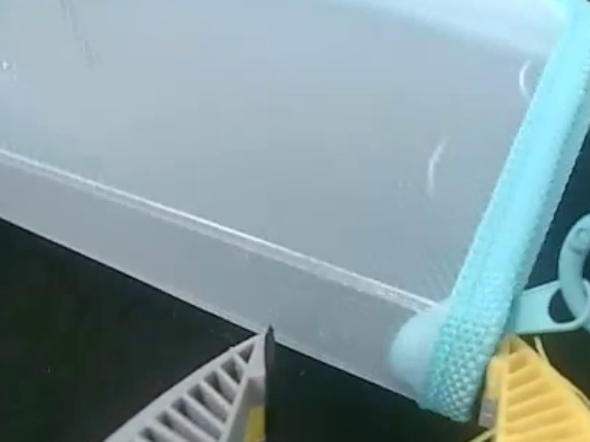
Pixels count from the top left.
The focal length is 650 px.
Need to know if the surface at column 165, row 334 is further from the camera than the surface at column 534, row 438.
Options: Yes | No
Yes

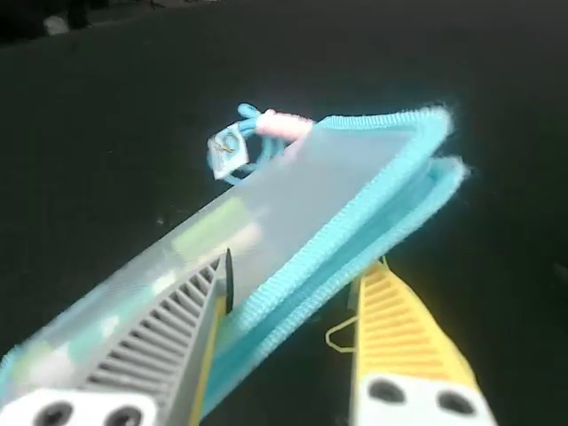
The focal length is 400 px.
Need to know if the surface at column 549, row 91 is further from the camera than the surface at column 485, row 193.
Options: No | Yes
Yes

